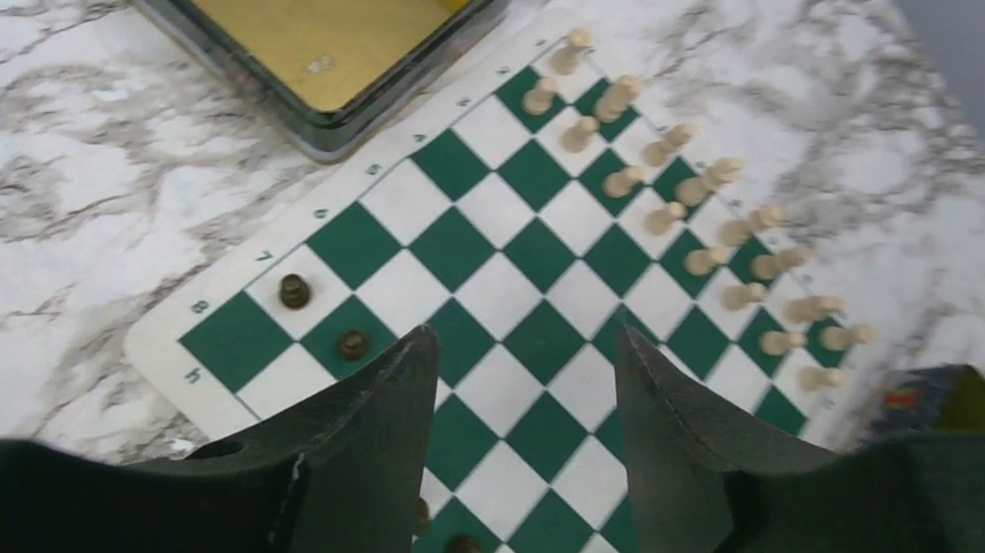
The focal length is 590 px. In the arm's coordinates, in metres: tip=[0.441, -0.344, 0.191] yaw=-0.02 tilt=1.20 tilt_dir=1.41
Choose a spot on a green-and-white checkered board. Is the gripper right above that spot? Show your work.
Green-and-white checkered board: pixel (462, 234)
Going straight down, the gripper lands at: (428, 396)
Gap right in the picture ≈ 0.014 m
Gap up in the picture ≈ 0.090 m
Picture right, in the arm's axes = (cos(yaw), sin(yaw)) = (cos(-0.02), sin(-0.02)) = (1.000, -0.020)
Picture up, in the arm's axes = (-sin(yaw), cos(yaw)) = (0.020, 1.000)
Move = gap right × picture right + gap up × picture up = 0.014 × (1.000, -0.020) + 0.090 × (0.020, 1.000) = (0.016, 0.090) m
Goal = tip + move = (0.441, -0.344) + (0.016, 0.090) = (0.457, -0.254) m
Length of the move = √(0.016² + 0.090²) = 0.091 m
Lined up (within 0.02 m)? 0.091 ≥ 0.02, so no
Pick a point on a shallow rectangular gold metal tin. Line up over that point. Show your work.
Shallow rectangular gold metal tin: pixel (296, 15)
Going straight down, the gripper lands at: (428, 396)
Gap right in the picture ≈ -0.088 m
Gap up in the picture ≈ 0.213 m
Picture right, in the arm's axes = (cos(yaw), sin(yaw)) = (cos(-0.02), sin(-0.02)) = (1.000, -0.020)
Picture up, in the arm's axes = (-sin(yaw), cos(yaw)) = (0.020, 1.000)
Move = gap right × picture right + gap up × picture up = -0.088 × (1.000, -0.020) + 0.213 × (0.020, 1.000) = (-0.084, 0.215) m
Goal = tip + move = (0.441, -0.344) + (-0.084, 0.215) = (0.357, -0.129) m
Length of the move = √((-0.084)² + 0.215²) = 0.231 m
Already lined up (within 0.02 m)? 0.231 ≥ 0.02, so no
